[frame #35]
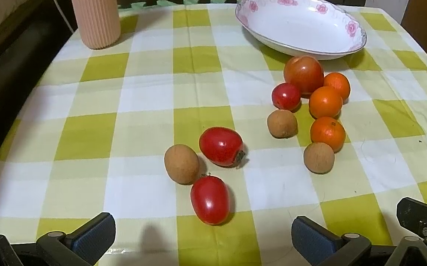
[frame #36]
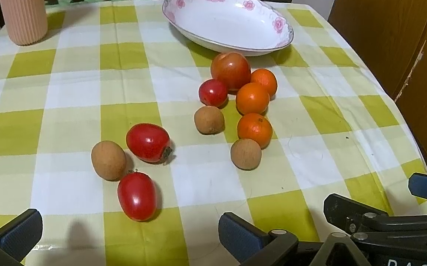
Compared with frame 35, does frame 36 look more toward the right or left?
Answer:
right
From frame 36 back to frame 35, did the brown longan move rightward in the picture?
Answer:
yes
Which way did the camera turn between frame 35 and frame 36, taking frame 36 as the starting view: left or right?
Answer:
left
